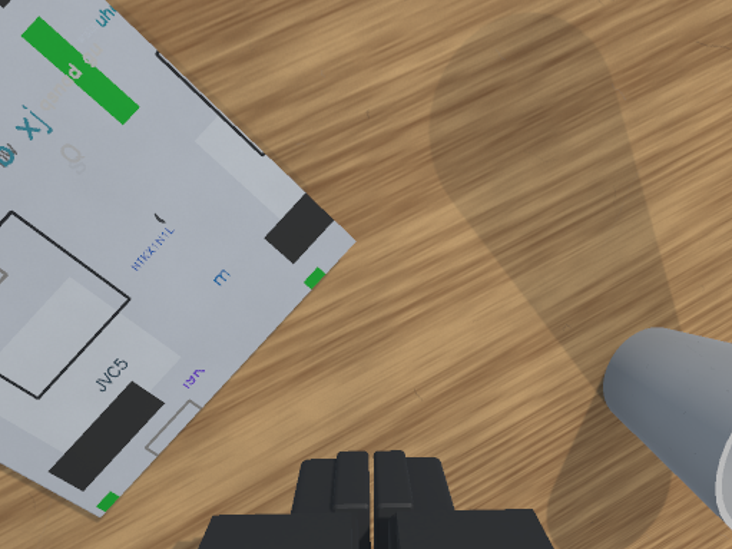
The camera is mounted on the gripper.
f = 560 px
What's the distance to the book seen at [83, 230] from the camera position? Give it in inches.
8 in.

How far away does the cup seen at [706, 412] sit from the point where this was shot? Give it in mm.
220 mm.

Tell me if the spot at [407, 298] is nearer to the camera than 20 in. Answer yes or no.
Yes.

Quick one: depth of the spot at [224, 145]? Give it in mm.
201 mm.

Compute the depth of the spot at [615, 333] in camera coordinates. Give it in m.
0.28 m.

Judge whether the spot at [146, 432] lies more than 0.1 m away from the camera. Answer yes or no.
Yes.

